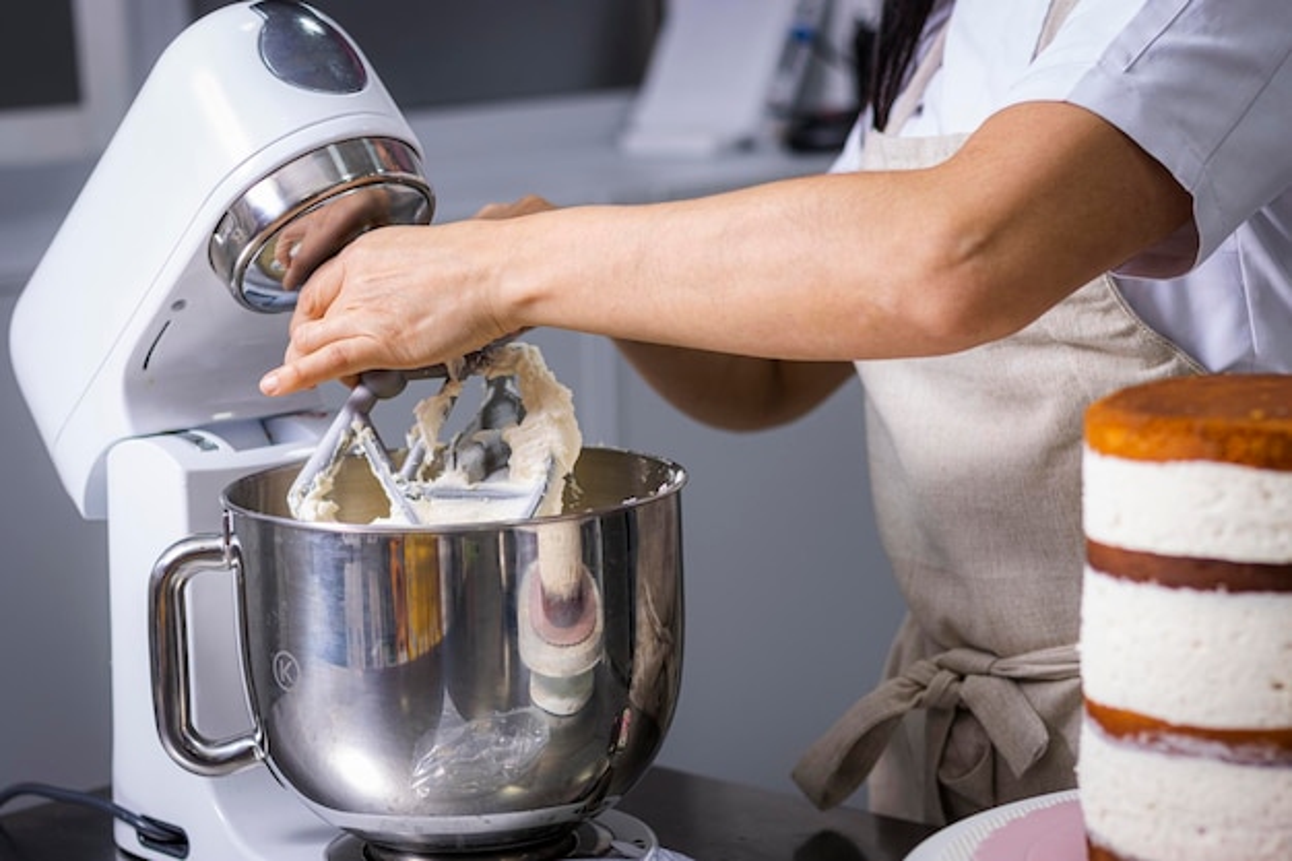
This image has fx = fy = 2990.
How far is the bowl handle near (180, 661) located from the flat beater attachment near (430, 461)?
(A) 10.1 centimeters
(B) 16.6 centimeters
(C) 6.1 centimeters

(B) 16.6 centimeters

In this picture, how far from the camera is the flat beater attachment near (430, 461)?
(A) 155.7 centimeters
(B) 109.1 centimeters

(A) 155.7 centimeters

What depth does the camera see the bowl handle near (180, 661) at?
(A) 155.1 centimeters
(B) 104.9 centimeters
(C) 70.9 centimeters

(A) 155.1 centimeters

